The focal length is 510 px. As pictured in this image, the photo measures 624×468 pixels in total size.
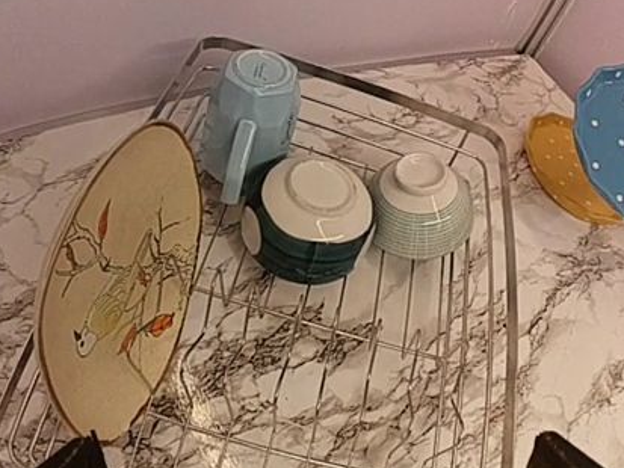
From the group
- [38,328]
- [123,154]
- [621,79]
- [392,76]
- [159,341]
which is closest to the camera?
[38,328]

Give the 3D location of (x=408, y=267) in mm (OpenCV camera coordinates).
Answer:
(95, 34, 495)

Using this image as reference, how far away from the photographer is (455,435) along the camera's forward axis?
0.41m

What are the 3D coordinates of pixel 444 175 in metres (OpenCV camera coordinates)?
(0.118, -0.051, 0.439)

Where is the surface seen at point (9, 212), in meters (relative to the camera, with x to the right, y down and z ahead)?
(-0.282, -0.017, 0.419)

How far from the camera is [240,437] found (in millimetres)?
368

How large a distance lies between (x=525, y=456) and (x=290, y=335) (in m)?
0.24

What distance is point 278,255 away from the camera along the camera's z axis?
40.1 centimetres

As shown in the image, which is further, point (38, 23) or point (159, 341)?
point (38, 23)

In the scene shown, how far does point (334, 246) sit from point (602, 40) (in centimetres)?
66.7

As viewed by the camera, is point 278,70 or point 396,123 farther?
point 396,123

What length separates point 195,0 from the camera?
1.556 feet

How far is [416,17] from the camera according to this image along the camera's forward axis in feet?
2.15

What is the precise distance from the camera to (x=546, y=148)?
651 mm

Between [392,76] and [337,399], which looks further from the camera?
[392,76]

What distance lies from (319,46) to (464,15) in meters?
0.25

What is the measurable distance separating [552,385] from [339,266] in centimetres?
25.5

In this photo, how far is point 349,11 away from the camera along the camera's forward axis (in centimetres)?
59.2

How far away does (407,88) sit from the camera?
2.170 feet

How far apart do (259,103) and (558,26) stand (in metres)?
0.69

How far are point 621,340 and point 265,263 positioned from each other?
0.42m

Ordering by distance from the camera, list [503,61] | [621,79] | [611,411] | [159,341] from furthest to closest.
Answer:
[503,61] → [621,79] → [611,411] → [159,341]

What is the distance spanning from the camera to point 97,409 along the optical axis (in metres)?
0.27
